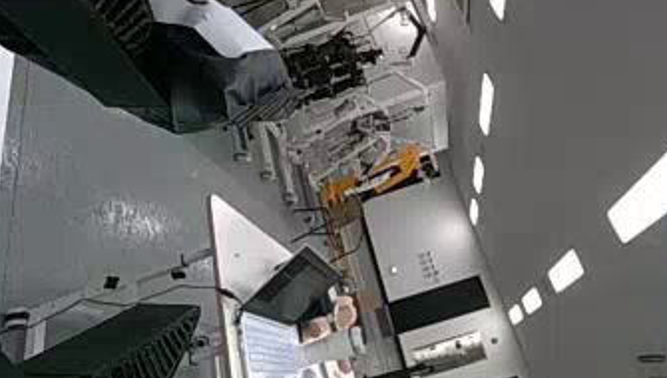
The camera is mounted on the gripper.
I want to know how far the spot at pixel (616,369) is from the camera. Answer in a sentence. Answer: The camera sees the spot at pixel (616,369) at a depth of 424 centimeters.
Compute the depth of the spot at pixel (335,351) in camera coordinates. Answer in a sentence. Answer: The z-distance from the camera to the spot at pixel (335,351) is 146 centimeters.
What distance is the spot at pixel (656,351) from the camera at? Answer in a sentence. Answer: As far as I can tell, the spot at pixel (656,351) is 334 centimeters from the camera.
